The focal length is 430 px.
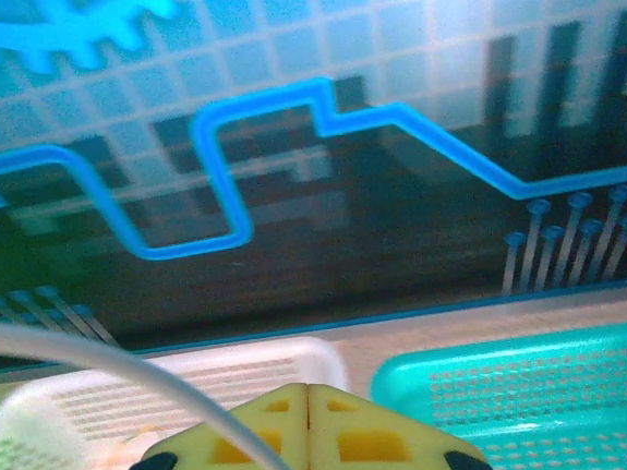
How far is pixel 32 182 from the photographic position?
1.237ft

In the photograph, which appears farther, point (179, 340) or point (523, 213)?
point (179, 340)

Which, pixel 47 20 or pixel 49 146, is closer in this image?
pixel 47 20

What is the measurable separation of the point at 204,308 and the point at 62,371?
0.24 m

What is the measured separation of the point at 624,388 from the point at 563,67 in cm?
27.3

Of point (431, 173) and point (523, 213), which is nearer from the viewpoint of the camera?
point (431, 173)

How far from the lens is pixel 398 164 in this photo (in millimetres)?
377

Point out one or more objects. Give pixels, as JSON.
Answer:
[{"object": "whitish cable", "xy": [40, 337]}]

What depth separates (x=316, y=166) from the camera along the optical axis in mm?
375

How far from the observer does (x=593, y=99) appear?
33.9cm

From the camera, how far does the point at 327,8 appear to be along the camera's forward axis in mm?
289

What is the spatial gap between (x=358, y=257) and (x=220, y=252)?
0.14 m

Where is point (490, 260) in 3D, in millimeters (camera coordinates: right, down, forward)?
(191, 28, 466)

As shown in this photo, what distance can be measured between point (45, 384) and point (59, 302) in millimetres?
112

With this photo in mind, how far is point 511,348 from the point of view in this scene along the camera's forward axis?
34.1cm

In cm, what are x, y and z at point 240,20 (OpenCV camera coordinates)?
(-5.0, -14.6, 29.2)

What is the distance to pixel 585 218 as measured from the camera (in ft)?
1.40

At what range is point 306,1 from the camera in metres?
0.29
